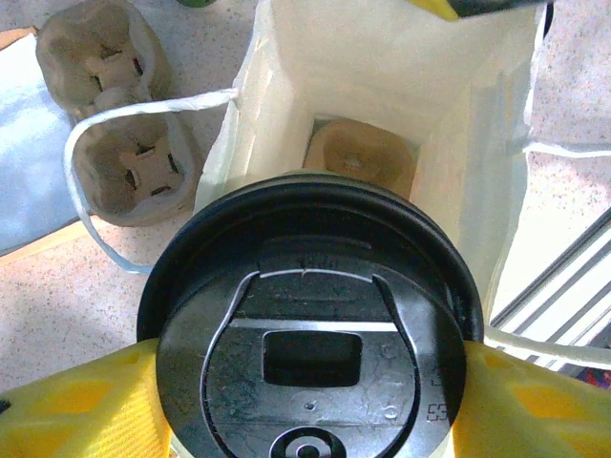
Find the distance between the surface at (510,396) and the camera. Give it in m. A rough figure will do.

Around 0.06 meters

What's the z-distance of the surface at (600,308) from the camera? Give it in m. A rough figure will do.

Around 0.38 meters

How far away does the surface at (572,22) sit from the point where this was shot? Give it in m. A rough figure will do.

Around 0.40 meters

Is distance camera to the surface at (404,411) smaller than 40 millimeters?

No

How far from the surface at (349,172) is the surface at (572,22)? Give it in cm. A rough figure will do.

Around 32 centimeters

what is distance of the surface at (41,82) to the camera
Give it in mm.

Around 386 millimeters

